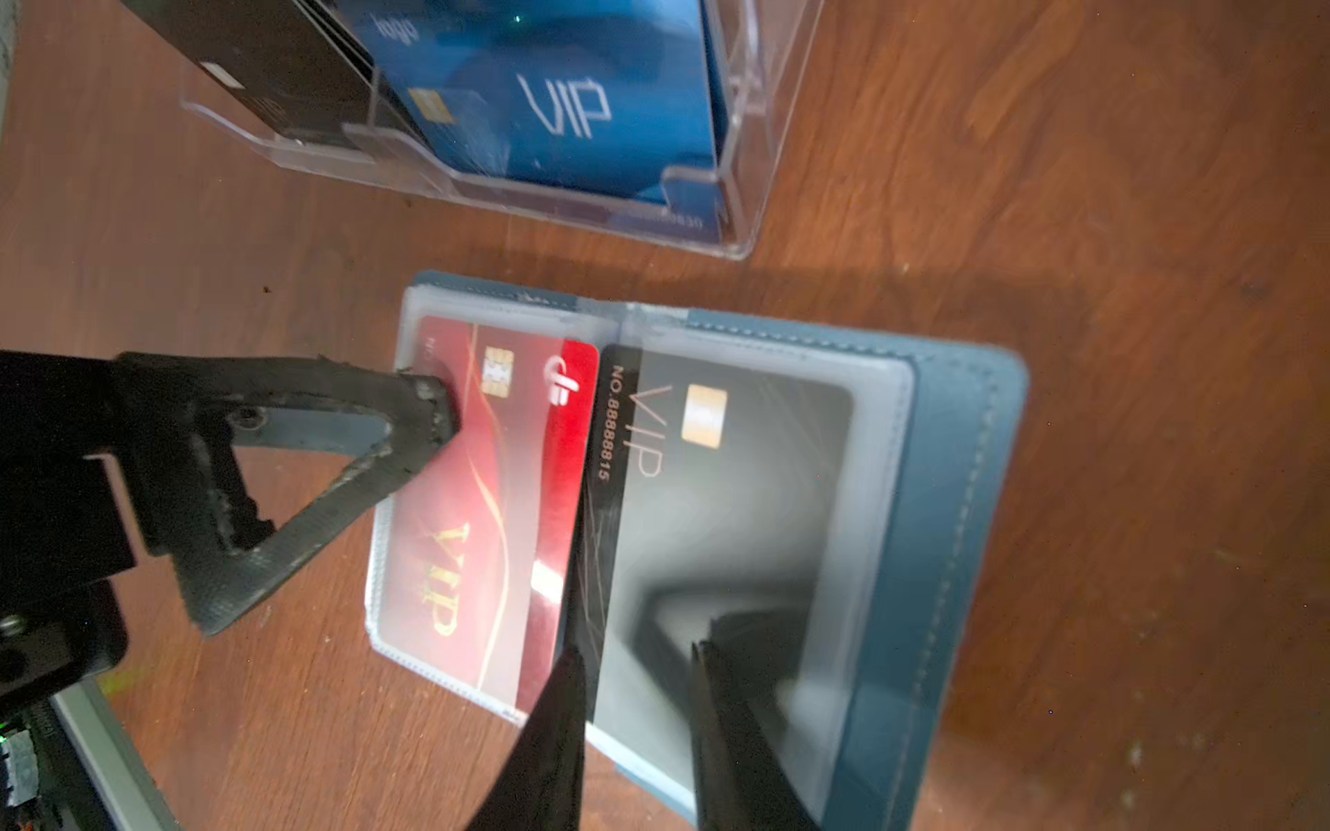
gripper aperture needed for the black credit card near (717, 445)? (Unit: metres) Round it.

~0.05 m.

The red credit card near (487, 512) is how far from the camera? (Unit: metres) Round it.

~0.12 m.

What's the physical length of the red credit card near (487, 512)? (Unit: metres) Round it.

~0.08 m.

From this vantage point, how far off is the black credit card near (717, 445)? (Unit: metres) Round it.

~0.09 m.

